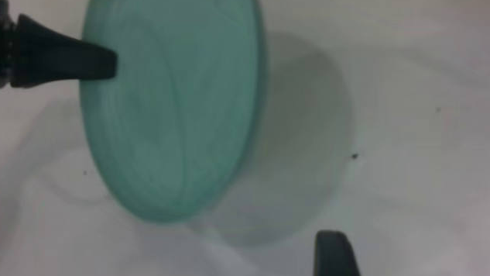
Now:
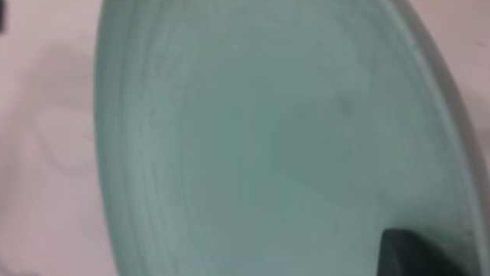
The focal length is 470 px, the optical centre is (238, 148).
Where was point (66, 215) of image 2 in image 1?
[60, 245]
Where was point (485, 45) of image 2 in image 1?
[444, 109]
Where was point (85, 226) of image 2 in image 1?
[80, 255]
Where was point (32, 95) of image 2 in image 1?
[27, 132]
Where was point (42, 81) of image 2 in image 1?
[37, 119]
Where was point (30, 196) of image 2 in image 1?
[20, 227]
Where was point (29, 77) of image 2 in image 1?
[23, 115]
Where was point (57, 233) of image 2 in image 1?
[50, 262]
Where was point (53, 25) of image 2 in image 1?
hidden
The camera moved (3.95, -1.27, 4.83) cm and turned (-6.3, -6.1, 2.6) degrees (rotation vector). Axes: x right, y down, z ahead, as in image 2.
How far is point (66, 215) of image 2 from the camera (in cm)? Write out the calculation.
In image 1: (60, 245)
Lens distortion: small
Without the rotation = (60, 245) rotated by (6.3, 6.1, -2.6) degrees = (121, 196)
Disparity in x = 121 − 66 = 55 px
Pixels from centre = 121 − 238 = -117 px
Depth = (focal length × move right − pixels from centre × move ahead) ÷ disparity = (470 × 3.95 − (-117) × 4.83) ÷ 55 = (1856.5 − (-565.11)) ÷ 55 = 2421.61 ÷ 55 = 44.0 cm
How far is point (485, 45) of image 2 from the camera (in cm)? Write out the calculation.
In image 1: (444, 109)
Lens distortion: small
Without the rotation = (444, 109) rotated by (6.3, 6.1, -2.6) degrees = (508, 41)
Disparity in x = 508 − 485 = 23 px
Pixels from centre = 508 − 238 = 270 px
Depth = (focal length × move right − pixels from centre × move ahead) ÷ disparity = (470 × 3.95 − 270 × 4.83) ÷ 23 = (1856.5 − 1304.1) ÷ 23 = 552.4 ÷ 23 = 24.0 cm
